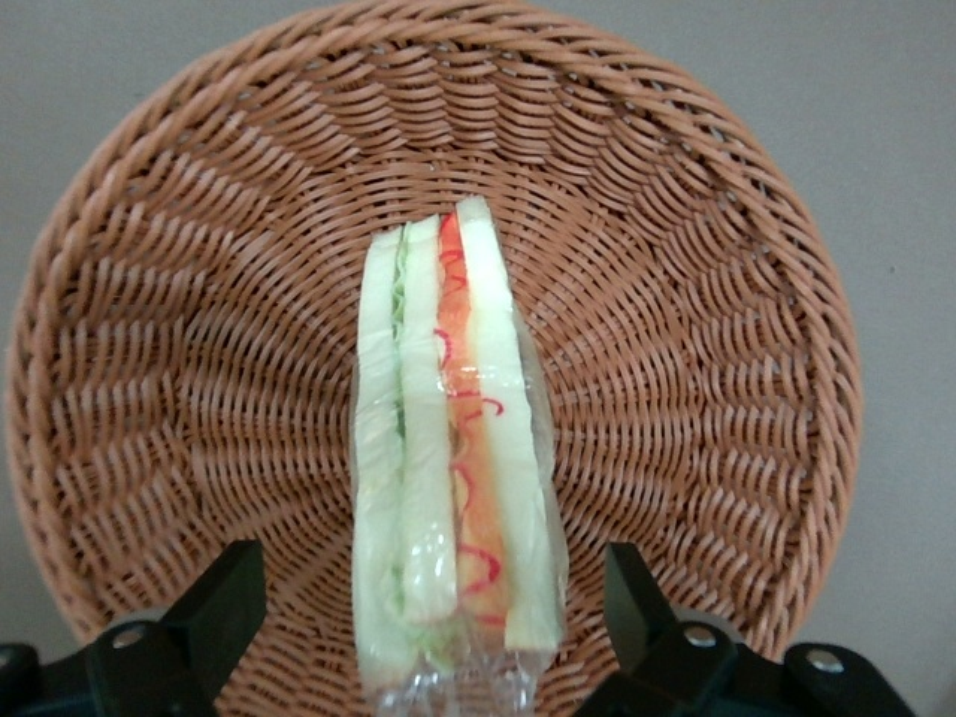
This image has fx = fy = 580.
[request] How far off is the sandwich near (x=448, y=448) from the hand's fingertips? Use inches. Leave out the unit.
[reply] 1.6
